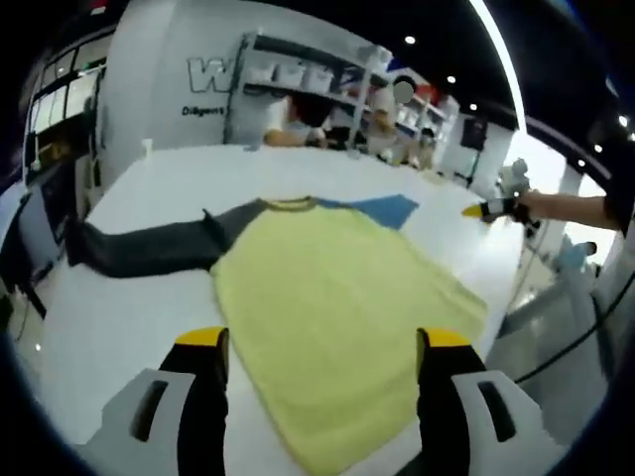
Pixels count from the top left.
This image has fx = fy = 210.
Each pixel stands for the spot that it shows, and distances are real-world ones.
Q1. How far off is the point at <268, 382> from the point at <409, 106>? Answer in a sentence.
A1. distance from the point at <409, 106> to the point at <268, 382> is roughly 153.4 inches

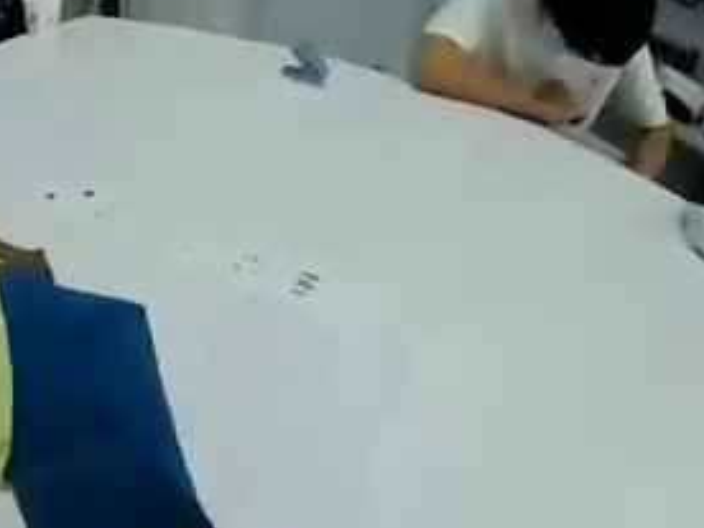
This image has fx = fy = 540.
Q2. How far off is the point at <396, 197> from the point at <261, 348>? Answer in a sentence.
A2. distance from the point at <261, 348> to the point at <396, 197> is roughly 9.8 inches

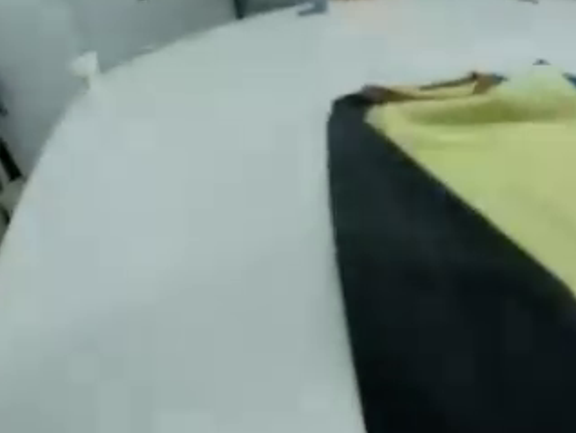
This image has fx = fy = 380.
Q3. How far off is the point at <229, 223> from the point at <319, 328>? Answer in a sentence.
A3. distance from the point at <319, 328> to the point at <229, 223> is roughly 4.1 inches

